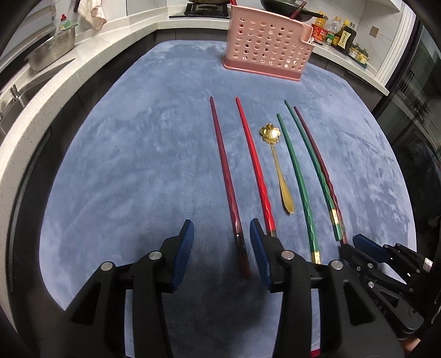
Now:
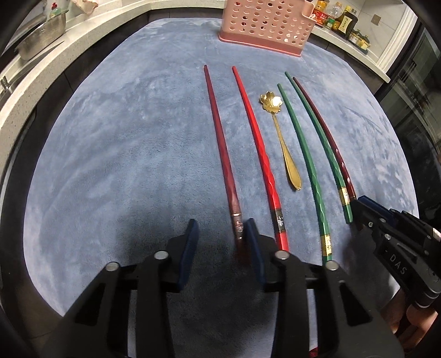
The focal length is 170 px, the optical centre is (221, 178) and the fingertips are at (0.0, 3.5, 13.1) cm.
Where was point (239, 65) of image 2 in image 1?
[242, 96]
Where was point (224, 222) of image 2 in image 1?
[228, 241]
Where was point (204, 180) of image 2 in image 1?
[212, 206]
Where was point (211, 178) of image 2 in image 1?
[217, 204]
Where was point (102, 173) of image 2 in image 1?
[122, 197]
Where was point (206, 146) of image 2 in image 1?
[213, 177]
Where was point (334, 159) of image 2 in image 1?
[325, 183]
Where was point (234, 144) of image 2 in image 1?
[237, 175]
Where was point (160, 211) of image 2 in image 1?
[174, 231]
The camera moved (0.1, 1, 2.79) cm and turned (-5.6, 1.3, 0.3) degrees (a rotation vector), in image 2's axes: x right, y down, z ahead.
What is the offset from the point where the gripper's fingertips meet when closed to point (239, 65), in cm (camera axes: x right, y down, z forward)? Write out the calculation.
Match in image 1: (242, 96)
Lens distortion: too large to triangulate
Estimated depth ≈ 21.4 cm
Right of the camera ≈ 2.7 cm
Down from the camera ≈ -17.1 cm
From the fingertips = (right, down, depth) - fingertips = (2.7, -17.1, 21.4) - (0.0, 3.5, 13.1) = (2.7, -20.6, 8.3) cm
Would closing now pinch that exact spot? no
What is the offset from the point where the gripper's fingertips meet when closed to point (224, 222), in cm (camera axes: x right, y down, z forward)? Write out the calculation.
Match in image 1: (228, 241)
Lens distortion: small
Without the rotation = (228, 241) rotated by (5.6, -1.3, -0.3) degrees = (224, 223)
Parallax in y = 223 - 222 = 1 px, too small to triangulate
Estimated depth ≈ 12.6 cm
Right of the camera = (x - centre x) × depth / focal length = (224 - 221) × 12.6 / 170 = 0.2 cm
Down from the camera = (y - centre y) × depth / focal length = (222 - 178) × 12.6 / 170 = 3.3 cm
From the fingertips = (right, down, depth) - fingertips = (0.2, 3.3, 12.6) - (0.0, 3.5, 13.1) = (0.2, -0.2, -0.5) cm
Would closing now pinch that exact spot? yes
